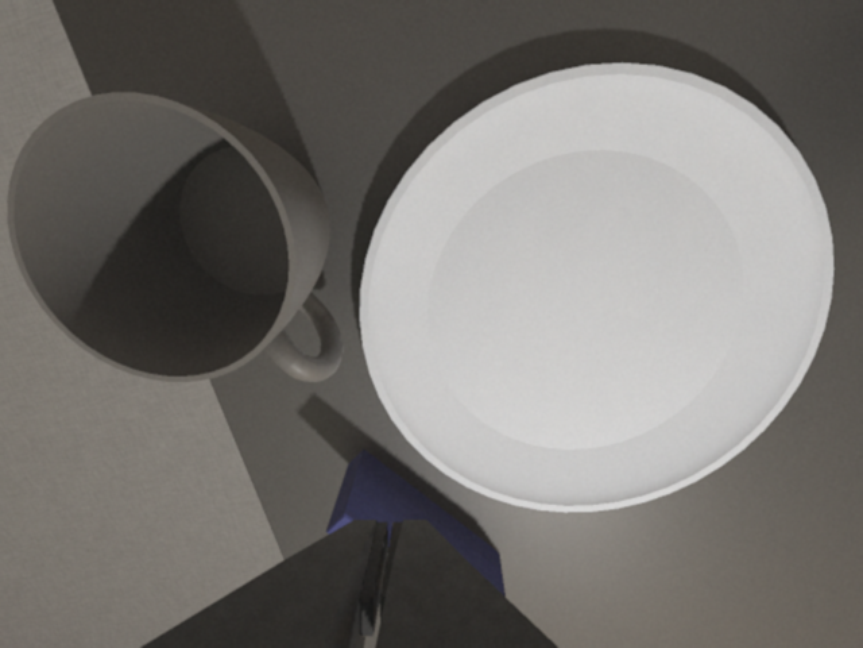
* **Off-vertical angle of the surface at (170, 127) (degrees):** 6 degrees
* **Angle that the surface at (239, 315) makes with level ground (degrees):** 81 degrees
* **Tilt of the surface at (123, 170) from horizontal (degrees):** 84 degrees
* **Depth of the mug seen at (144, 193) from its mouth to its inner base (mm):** 81 millimeters
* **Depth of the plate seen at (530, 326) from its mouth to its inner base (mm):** 12 millimeters
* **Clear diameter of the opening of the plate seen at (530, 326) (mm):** 214 millimeters
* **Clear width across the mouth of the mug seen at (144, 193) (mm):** 89 millimeters
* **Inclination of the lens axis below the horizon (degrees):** 72 degrees
